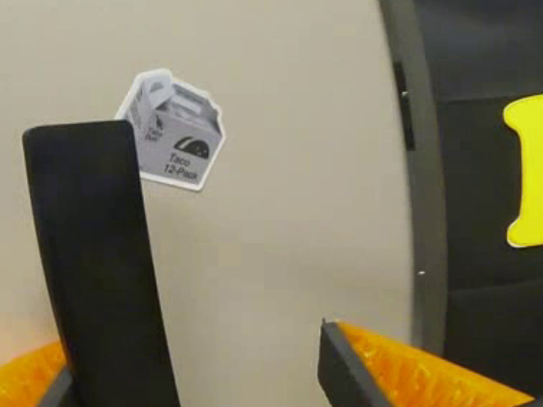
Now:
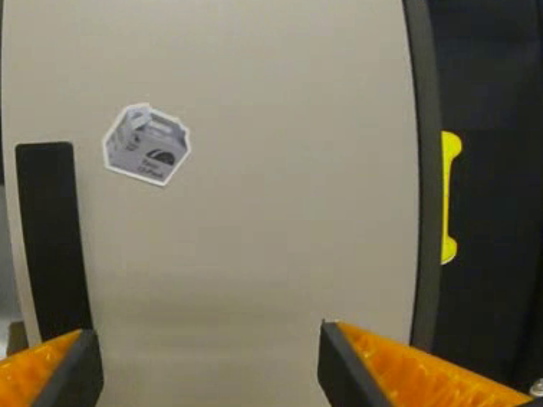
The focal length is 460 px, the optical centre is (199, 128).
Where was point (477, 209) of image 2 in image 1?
out of view
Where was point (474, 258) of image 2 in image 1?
out of view
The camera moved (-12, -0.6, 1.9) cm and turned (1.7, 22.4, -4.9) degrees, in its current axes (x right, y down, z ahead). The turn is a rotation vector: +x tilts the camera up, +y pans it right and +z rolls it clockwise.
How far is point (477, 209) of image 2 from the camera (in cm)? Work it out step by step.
Same point in image 1: out of view, so can't triangulate
Estimated depth ≈ 84.8 cm
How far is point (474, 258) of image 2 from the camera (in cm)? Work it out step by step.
Same point in image 1: out of view, so can't triangulate
Estimated depth ≈ 84.2 cm
